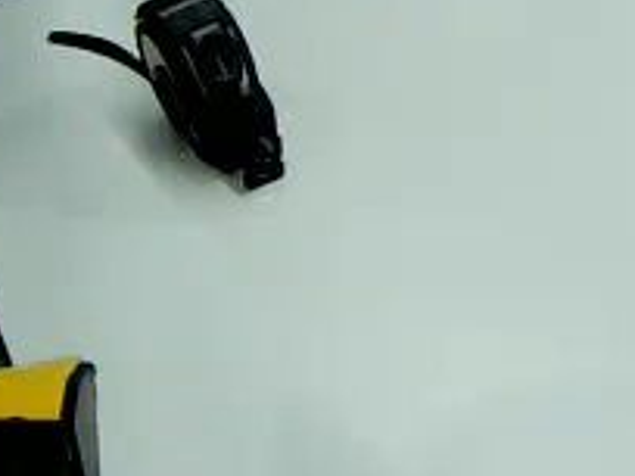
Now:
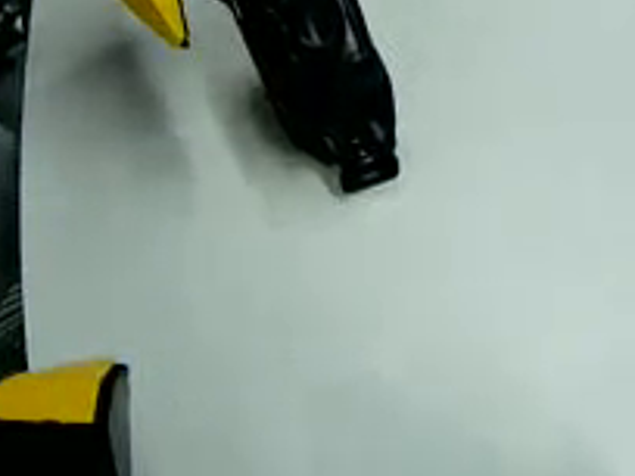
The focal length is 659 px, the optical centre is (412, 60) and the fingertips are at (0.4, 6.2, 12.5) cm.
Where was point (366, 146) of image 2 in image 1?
[261, 154]
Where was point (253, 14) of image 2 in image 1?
[169, 55]
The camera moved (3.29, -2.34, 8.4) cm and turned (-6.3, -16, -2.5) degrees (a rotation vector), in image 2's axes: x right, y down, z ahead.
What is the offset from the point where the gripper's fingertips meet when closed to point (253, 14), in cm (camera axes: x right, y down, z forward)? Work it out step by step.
Same point in image 1: (169, 55)
Lens distortion: too large to triangulate
Estimated depth ≈ 25.2 cm
Right of the camera = (x − centre x) × depth ÷ focal length = (253 − 412) × 25.2 ÷ 659 = -6.1 cm
Down from the camera = (y − centre y) × depth ÷ focal length = (14 − 60) × 25.2 ÷ 659 = -1.8 cm
From the fingertips = (right, down, depth) − fingertips = (-6.1, -1.8, 25.2) − (0.4, 6.2, 12.5) = (-6.5, -8.0, 12.7) cm
Between the fingers? no
